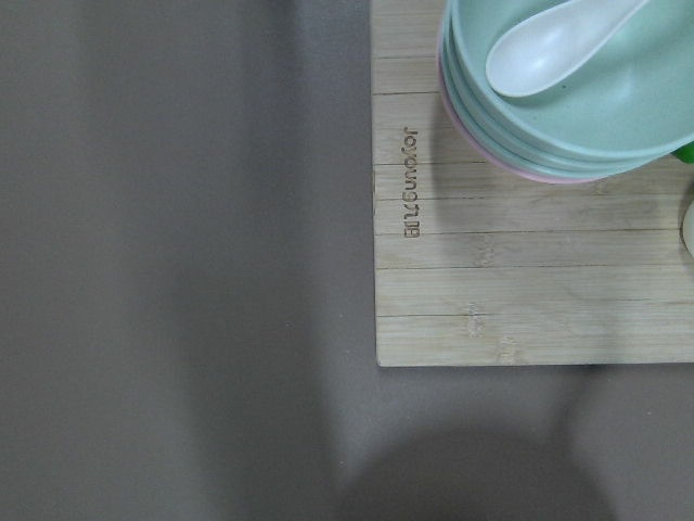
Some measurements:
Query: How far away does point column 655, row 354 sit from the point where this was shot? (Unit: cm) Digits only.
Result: 32
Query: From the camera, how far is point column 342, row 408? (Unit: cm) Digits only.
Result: 34
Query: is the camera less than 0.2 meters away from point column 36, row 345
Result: no
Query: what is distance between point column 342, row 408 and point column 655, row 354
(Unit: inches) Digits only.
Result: 8
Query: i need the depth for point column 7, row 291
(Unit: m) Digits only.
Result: 0.35
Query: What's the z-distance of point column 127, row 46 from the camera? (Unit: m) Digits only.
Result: 0.33
